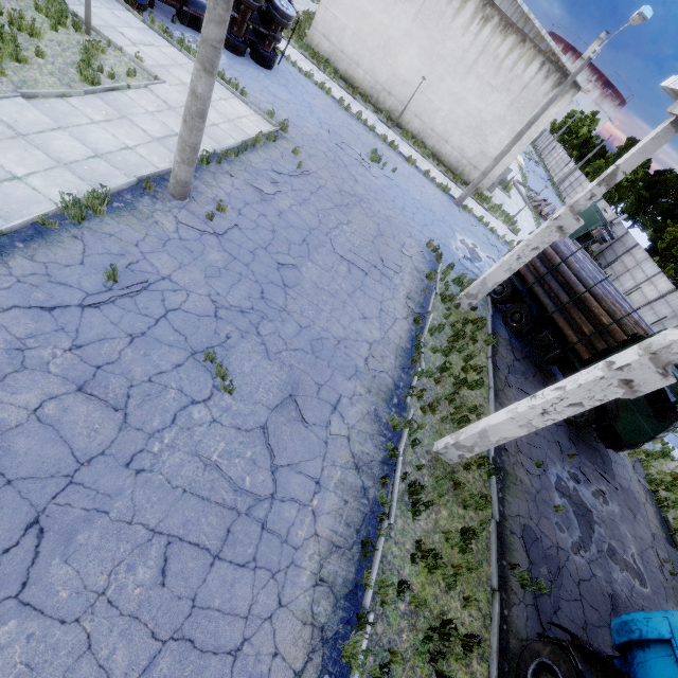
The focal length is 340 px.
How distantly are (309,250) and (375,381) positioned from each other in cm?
470

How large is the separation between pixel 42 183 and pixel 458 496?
11628 mm

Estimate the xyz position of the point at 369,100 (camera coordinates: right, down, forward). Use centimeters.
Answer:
(216, -1712, 2430)

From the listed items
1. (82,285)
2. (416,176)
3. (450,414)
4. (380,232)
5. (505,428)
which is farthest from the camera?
(416,176)

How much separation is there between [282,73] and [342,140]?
543cm

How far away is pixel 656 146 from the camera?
899 centimetres

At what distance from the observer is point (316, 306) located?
9.42 metres

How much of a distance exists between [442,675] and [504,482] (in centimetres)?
502

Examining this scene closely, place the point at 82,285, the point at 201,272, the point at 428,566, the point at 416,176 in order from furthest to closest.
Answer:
the point at 416,176 > the point at 201,272 > the point at 428,566 > the point at 82,285

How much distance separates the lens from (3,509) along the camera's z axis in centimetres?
428

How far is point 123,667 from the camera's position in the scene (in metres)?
4.07

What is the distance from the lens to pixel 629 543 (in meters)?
10.9

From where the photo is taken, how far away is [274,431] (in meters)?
6.66

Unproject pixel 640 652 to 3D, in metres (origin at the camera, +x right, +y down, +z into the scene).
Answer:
(4.82, 5.01, 5.43)

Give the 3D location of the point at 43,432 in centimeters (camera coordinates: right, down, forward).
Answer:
(-426, 135, 490)

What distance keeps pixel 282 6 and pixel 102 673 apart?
73.2ft

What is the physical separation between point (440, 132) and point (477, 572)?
26.4 meters

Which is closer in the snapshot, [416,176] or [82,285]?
[82,285]

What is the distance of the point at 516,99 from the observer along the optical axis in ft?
71.5

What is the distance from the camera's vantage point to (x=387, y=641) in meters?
5.70

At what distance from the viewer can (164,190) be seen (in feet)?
29.1

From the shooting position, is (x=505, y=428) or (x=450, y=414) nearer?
(x=505, y=428)

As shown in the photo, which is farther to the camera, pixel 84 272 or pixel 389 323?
pixel 389 323
